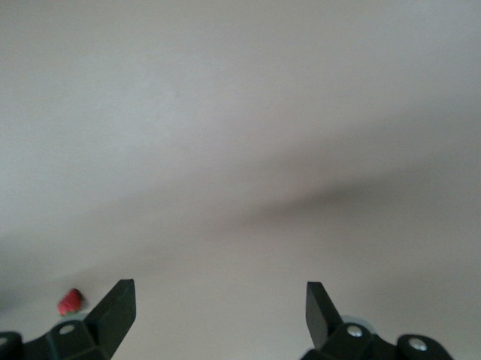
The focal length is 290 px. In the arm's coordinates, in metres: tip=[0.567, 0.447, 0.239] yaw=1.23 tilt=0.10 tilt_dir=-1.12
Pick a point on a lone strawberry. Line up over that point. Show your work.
Lone strawberry: pixel (70, 301)
Going straight down, the gripper lands at: (244, 191)
Error right in the picture ~ -0.265 m
Error up in the picture ~ -0.168 m
Picture right, in the arm's axes = (cos(yaw), sin(yaw)) = (cos(1.23), sin(1.23)) = (0.334, 0.942)
Picture up, in the arm's axes = (-sin(yaw), cos(yaw)) = (-0.942, 0.334)
Move = error right * picture right + error up * picture up = -0.265 * (0.334, 0.942) + (-0.168) * (-0.942, 0.334) = (0.070, -0.306) m
New position = tip + move = (0.567, 0.447) + (0.070, -0.306) = (0.637, 0.141) m
Distance to move = sqrt(0.070**2 + (-0.306)**2) = 0.314 m
Lined up already (within 0.02 m)? 0.314 >= 0.02, so no
